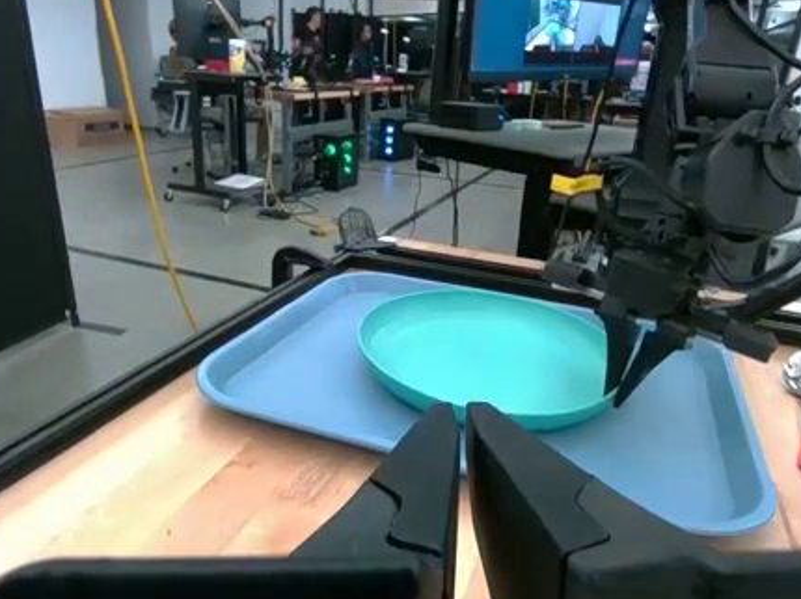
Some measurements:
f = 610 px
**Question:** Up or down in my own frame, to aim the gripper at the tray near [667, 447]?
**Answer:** Down.

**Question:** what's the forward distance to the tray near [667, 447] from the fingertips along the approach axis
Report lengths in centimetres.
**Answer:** Around 31.6 cm.

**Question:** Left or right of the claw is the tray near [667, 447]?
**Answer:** Right.

